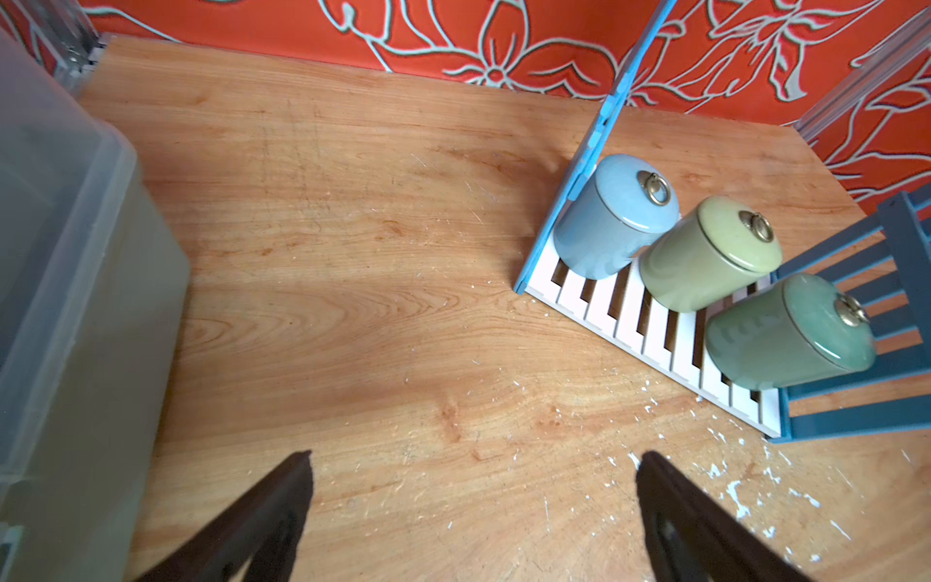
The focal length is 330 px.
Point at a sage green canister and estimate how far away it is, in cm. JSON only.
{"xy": [796, 334], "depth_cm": 26.4}
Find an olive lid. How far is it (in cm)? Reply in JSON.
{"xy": [738, 231], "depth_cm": 27.7}
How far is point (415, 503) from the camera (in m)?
0.229
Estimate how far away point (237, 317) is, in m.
0.256
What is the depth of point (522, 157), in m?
0.425
